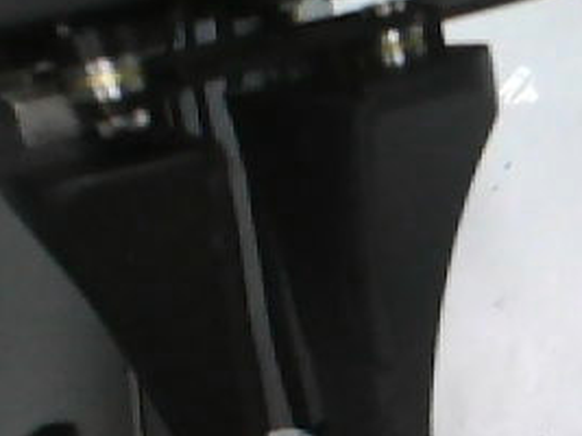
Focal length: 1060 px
Work out how far the spot at pixel (x=415, y=227) is from the camera's viewpoint. (in metres)
Approx. 0.151 m.

Please determine whether the spot at pixel (x=243, y=408) is closer to the camera than the spot at pixel (x=508, y=240).
Yes.

At what distance from the camera does the spot at pixel (x=9, y=94) appear? (in metres)
Approx. 0.132 m.

How far away from the viewer does the spot at pixel (x=221, y=175) sit? (in metres)
Approx. 0.131 m.

Taking depth into account, what's the distance between the spot at pixel (x=243, y=408) and the spot at pixel (x=221, y=175)? (in metres)
Approx. 0.030 m.

I want to know how far the spot at pixel (x=511, y=341) is from the camera. (in metres)
Approx. 0.298 m.

